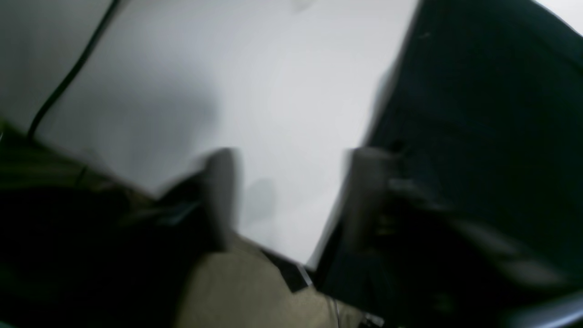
Relative to the camera, point (44, 19) is deeper than point (493, 34) by 3.8 cm.
Relative to the camera, point (262, 154) sits at a depth of 23.1 cm.
From point (44, 19) to point (390, 130) it is 37.4 cm.
In camera coordinates, point (571, 86) has a depth of 21.0 cm.
distance from point (158, 180) to point (245, 189) is roughly 8.5 cm
